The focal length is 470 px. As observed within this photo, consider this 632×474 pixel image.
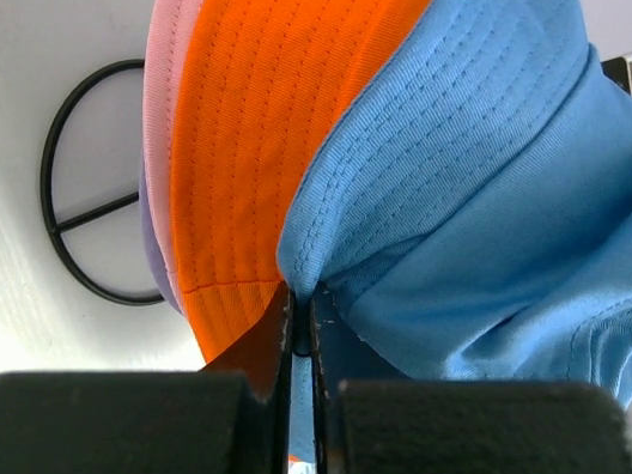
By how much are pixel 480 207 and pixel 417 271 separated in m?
0.029

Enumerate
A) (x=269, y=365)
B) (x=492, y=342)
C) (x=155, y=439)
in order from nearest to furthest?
(x=155, y=439)
(x=269, y=365)
(x=492, y=342)

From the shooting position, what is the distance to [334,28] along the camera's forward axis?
0.453 ft

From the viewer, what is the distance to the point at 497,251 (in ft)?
0.530

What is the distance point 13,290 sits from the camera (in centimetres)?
20.9

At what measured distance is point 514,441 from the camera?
1.26 inches

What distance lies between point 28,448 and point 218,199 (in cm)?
11.7

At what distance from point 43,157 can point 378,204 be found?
16.5 centimetres

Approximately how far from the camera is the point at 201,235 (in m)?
0.146

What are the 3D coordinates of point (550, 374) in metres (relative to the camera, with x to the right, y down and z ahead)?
(0.090, 0.053, 0.182)

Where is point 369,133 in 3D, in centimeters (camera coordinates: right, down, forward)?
(1.5, -2.9, 13.2)

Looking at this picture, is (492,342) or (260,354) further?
(492,342)

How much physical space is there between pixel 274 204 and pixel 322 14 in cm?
5.8

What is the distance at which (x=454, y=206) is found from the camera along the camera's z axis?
152mm

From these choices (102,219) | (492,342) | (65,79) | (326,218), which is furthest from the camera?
(102,219)

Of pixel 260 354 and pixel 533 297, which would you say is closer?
pixel 260 354

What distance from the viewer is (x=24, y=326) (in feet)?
0.704

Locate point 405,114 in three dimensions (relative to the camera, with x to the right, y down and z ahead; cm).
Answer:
(2.5, -3.5, 13.5)

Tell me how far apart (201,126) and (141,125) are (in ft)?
0.457

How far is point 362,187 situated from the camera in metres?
0.138

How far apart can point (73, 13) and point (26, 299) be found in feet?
0.449

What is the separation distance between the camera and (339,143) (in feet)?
0.410

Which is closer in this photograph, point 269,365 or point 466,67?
point 269,365
